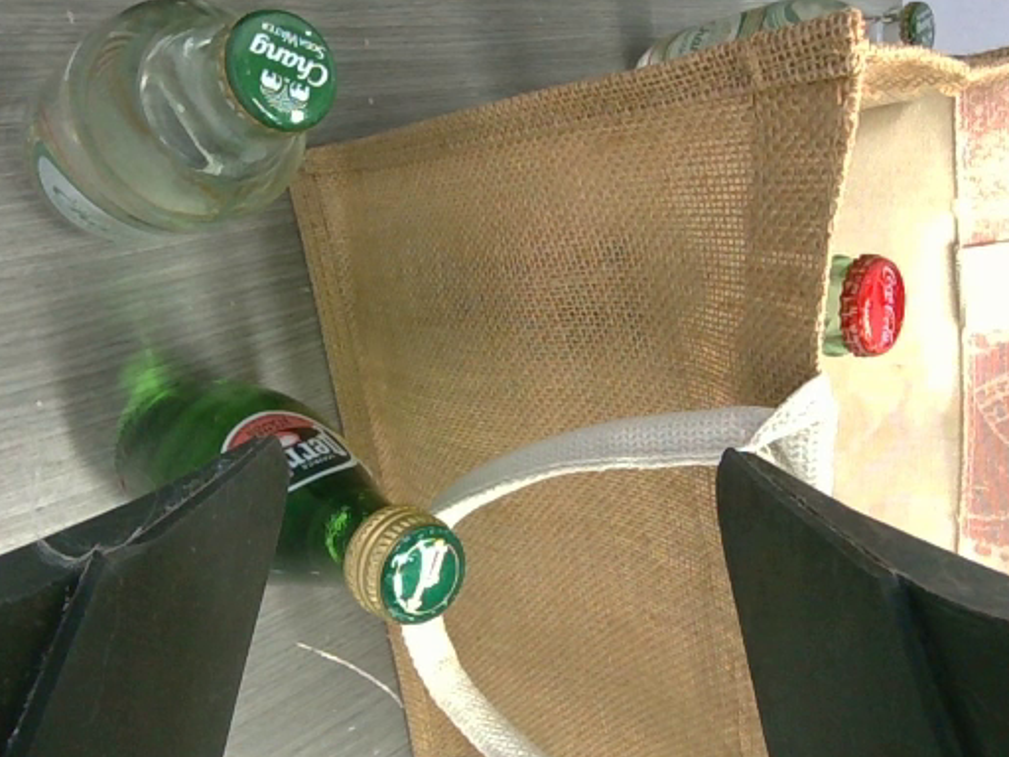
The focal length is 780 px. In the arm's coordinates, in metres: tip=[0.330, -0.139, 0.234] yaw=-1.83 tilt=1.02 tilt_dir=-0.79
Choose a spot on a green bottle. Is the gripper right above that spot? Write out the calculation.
Green bottle: at (399, 556)
Going straight down, the gripper lands at: (228, 396)
Offset right in the picture ≈ 0.002 m
Offset up in the picture ≈ -0.030 m
Picture right, in the arm's axes = (cos(yaw), sin(yaw)) = (cos(-1.83), sin(-1.83)) = (-0.256, -0.967)
Picture up, in the arm's axes = (-sin(yaw), cos(yaw)) = (0.967, -0.256)
Move = offset right · picture right + offset up · picture up = 0.002 · (-0.256, -0.967) + (-0.030) · (0.967, -0.256) = (-0.030, 0.006) m
Target = tip + move = (0.330, -0.139) + (-0.030, 0.006) = (0.300, -0.133) m
Distance to move = √((-0.030)² + 0.006²) = 0.031 m
Lined up (within 0.02 m)? 0.031 ≥ 0.02, so no
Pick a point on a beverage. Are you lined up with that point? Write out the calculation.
Beverage: at (170, 127)
Going straight down, the gripper lands at: (228, 396)
Offset right in the picture ≈ -0.036 m
Offset up in the picture ≈ 0.073 m
Picture right, in the arm's axes = (cos(yaw), sin(yaw)) = (cos(-1.83), sin(-1.83)) = (-0.256, -0.967)
Picture up, in the arm's axes = (-sin(yaw), cos(yaw)) = (0.967, -0.256)
Move = offset right · picture right + offset up · picture up = -0.036 · (-0.256, -0.967) + 0.073 · (0.967, -0.256) = (0.080, 0.016) m
Target = tip + move = (0.330, -0.139) + (0.080, 0.016) = (0.410, -0.123) m
Distance to move = √(0.080² + 0.016²) = 0.082 m
Lined up (within 0.02 m)? 0.082 ≥ 0.02, so no
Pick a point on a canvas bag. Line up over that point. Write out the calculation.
Canvas bag: at (556, 261)
Going straight down, the gripper lands at: (228, 396)
Offset right in the picture ≈ 0.079 m
Offset up in the picture ≈ 0.046 m
Picture right, in the arm's axes = (cos(yaw), sin(yaw)) = (cos(-1.83), sin(-1.83)) = (-0.256, -0.967)
Picture up, in the arm's axes = (-sin(yaw), cos(yaw)) = (0.967, -0.256)
Move = offset right · picture right + offset up · picture up = 0.079 · (-0.256, -0.967) + 0.046 · (0.967, -0.256) = (0.024, -0.088) m
Target = tip + move = (0.330, -0.139) + (0.024, -0.088) = (0.354, -0.227) m
Distance to move = √(0.024² + (-0.088)²) = 0.091 m
Already lined up (within 0.02 m)? 0.091 ≥ 0.02, so no
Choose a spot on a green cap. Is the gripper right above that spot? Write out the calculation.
Green cap: at (280, 68)
Going straight down, the gripper lands at: (228, 396)
Offset right in the picture ≈ -0.022 m (measured parallel to the ground, though from here the point appears right of the landing spot)
Offset up in the picture ≈ 0.082 m
Picture right, in the arm's axes = (cos(yaw), sin(yaw)) = (cos(-1.83), sin(-1.83)) = (-0.256, -0.967)
Picture up, in the arm's axes = (-sin(yaw), cos(yaw)) = (0.967, -0.256)
Move = offset right · picture right + offset up · picture up = -0.022 · (-0.256, -0.967) + 0.082 · (0.967, -0.256) = (0.085, 0.000) m
Target = tip + move = (0.330, -0.139) + (0.085, 0.000) = (0.415, -0.139) m
Distance to move = √(0.085² + 0.000²) = 0.085 m
Lined up (within 0.02 m)? 0.085 ≥ 0.02, so no
